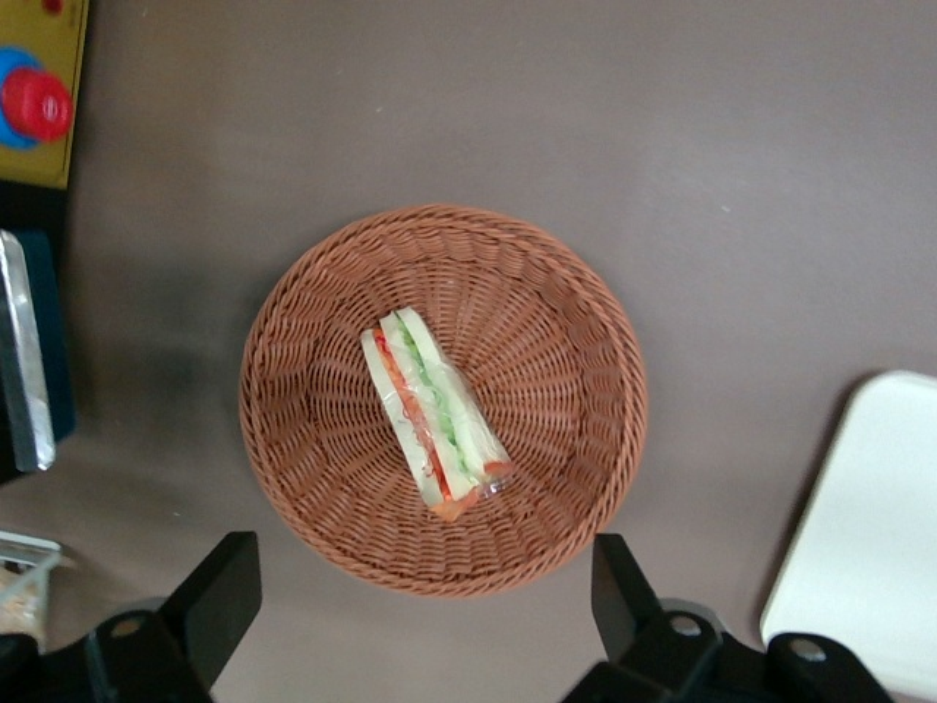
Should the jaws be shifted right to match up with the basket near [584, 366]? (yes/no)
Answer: Yes.
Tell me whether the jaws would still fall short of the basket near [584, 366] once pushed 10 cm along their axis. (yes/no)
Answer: Yes.
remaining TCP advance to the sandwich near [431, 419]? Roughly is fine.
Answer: About 0.20 m.
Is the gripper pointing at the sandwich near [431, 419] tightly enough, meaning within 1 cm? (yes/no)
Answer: No.
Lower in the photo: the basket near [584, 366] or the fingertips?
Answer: The fingertips.
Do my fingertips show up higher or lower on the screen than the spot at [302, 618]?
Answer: Higher.
